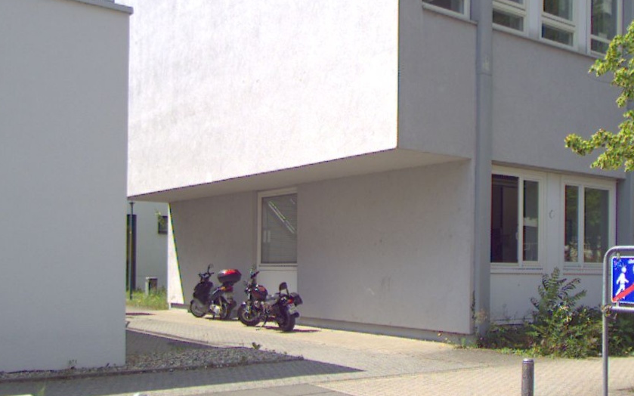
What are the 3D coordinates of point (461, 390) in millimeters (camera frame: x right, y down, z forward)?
(1544, 1981, 7849)

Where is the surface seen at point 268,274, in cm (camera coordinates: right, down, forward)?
(-118, 180, 1796)

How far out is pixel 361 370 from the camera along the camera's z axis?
9050 mm

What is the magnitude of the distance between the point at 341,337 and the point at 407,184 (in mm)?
3020

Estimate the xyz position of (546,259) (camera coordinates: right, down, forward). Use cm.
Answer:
(445, 116, 1445)

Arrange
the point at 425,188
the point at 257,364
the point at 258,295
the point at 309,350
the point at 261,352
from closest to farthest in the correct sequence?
the point at 257,364 → the point at 261,352 → the point at 309,350 → the point at 425,188 → the point at 258,295

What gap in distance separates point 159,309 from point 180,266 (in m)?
1.53

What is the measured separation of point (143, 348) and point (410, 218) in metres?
5.53

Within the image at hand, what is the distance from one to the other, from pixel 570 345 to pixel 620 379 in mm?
2542

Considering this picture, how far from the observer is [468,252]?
42.1 ft

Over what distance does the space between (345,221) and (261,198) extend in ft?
12.0

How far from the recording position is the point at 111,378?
8.19 meters

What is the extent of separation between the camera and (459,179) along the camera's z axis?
12992mm

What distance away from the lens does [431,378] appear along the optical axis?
8.64 meters

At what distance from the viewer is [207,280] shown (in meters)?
19.0

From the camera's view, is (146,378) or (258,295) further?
(258,295)

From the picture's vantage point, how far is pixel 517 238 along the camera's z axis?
14.0 meters

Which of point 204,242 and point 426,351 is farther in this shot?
point 204,242

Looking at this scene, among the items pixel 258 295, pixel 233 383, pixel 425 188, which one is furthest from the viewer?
pixel 258 295

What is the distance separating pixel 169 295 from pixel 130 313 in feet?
10.2

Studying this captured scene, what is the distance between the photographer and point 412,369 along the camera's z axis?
9.43 metres

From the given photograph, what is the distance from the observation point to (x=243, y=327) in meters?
15.4

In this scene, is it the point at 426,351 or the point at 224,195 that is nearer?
the point at 426,351
